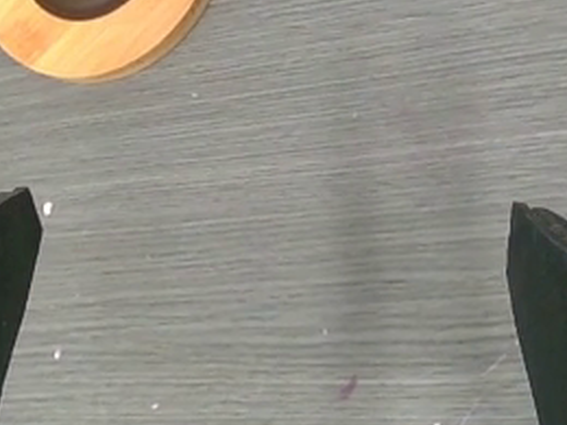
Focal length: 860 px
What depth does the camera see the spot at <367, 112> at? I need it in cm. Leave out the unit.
33.2

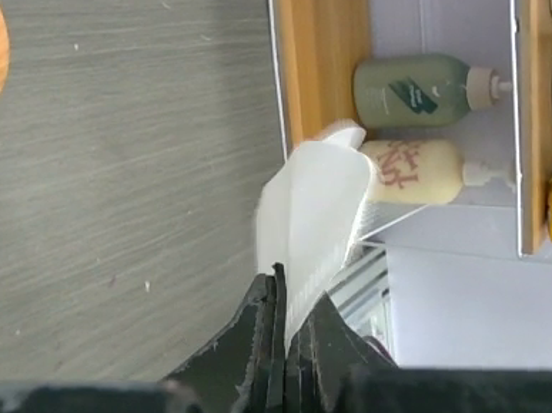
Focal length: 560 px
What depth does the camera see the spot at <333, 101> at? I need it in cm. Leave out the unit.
65.2

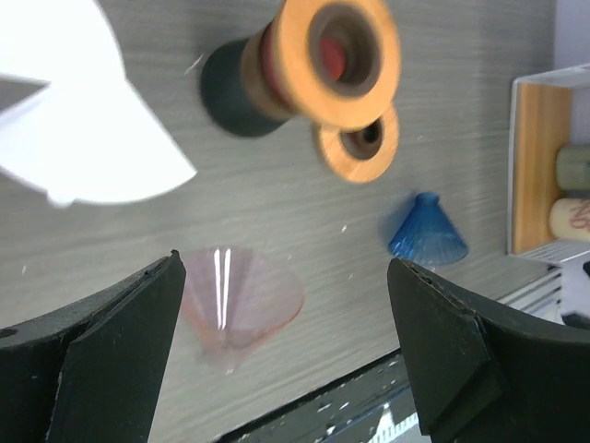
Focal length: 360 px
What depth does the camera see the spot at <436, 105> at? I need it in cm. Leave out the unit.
50.2

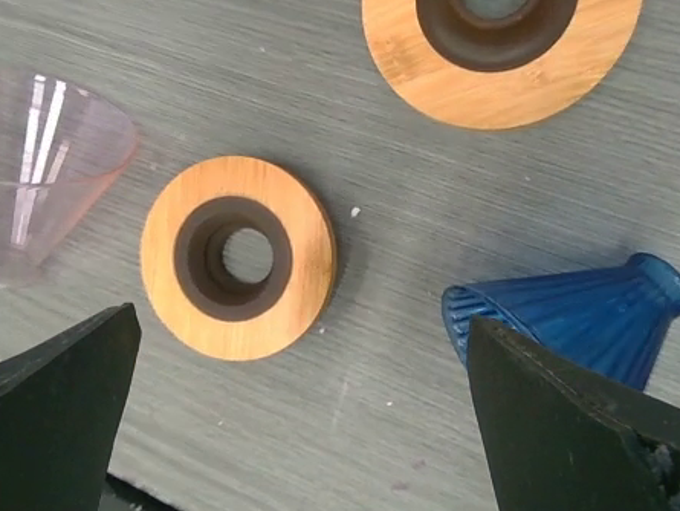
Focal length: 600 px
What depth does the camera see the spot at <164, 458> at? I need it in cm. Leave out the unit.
32.8

